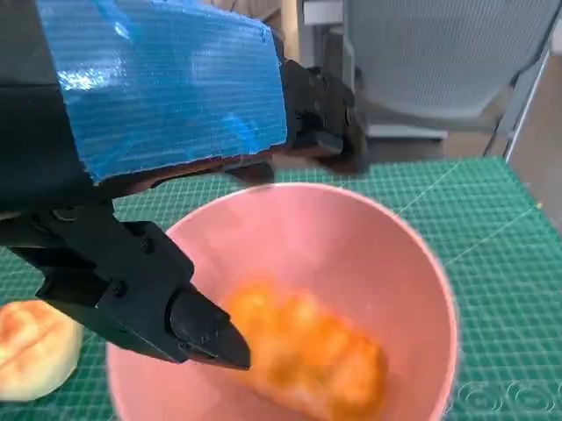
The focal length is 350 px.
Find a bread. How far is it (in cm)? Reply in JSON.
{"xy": [307, 360], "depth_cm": 21.1}
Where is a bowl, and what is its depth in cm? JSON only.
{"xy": [413, 273], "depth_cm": 22.1}
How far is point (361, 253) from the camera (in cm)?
26.8
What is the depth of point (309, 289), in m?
0.30
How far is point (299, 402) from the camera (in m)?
0.21
